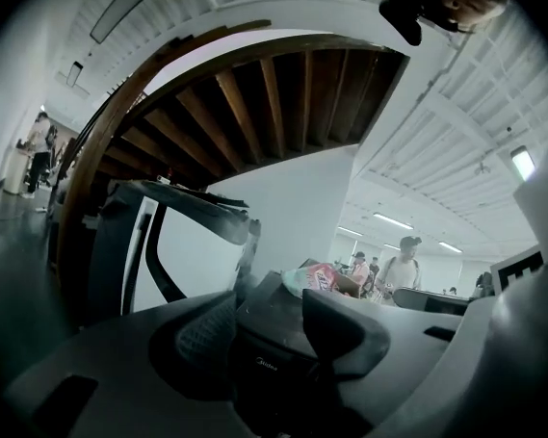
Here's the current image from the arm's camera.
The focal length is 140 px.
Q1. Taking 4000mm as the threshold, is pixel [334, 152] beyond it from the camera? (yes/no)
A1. no

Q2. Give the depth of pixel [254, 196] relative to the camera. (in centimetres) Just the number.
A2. 191

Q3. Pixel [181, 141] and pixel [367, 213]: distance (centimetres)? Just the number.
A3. 471

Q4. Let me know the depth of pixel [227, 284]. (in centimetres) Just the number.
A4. 56

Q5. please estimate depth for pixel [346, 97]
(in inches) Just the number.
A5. 43

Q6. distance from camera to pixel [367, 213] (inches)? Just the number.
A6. 157

